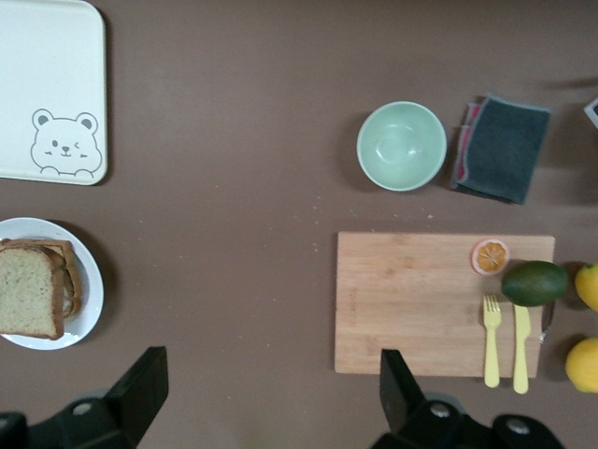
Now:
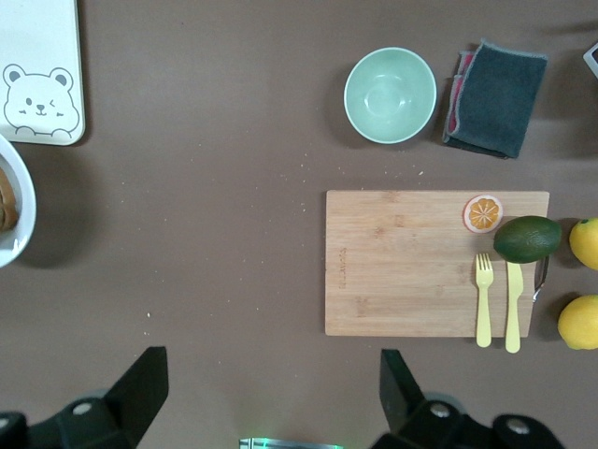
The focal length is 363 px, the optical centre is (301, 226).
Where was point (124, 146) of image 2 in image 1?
[144, 186]
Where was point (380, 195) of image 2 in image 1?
[390, 237]
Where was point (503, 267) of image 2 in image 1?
[510, 309]
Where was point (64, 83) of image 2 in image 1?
[89, 127]
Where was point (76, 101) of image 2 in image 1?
[99, 144]
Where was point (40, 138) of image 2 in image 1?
[63, 178]
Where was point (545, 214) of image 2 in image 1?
[551, 258]
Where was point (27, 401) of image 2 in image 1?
hidden
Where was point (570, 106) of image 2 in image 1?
[573, 155]
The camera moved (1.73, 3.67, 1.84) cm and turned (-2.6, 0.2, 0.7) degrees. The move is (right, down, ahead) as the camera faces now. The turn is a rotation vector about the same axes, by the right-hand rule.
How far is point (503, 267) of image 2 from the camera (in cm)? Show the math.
Match in image 1: (510, 309)
Lens distortion: small
Corrected for the turn = (510, 309) rotated by (2.6, -0.2, -0.7) degrees = (507, 289)
Shift in y = 289 − 267 = 22 px
Pixels from centre = 289 − 226 = 63 px
Depth = (focal length × move down − pixels from centre × move ahead) / shift = (363 × 3.67 − 63 × 1.84) / 22 = (1332.21 − 115.92) / 22 = 1216.29 / 22 = 55.3 cm
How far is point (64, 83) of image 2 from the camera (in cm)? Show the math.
Match in image 1: (89, 127)
Lens distortion: small
Corrected for the turn = (89, 127) rotated by (2.6, -0.2, -0.7) degrees = (83, 112)
Shift in y = 112 − 83 = 29 px
Pixels from centre = 112 − 226 = -114 px
Depth = (focal length × move down − pixels from centre × move ahead) / shift = (363 × 3.67 − (-114) × 1.84) / 29 = (1332.21 − (-209.76)) / 29 = 1541.97 / 29 = 53.2 cm
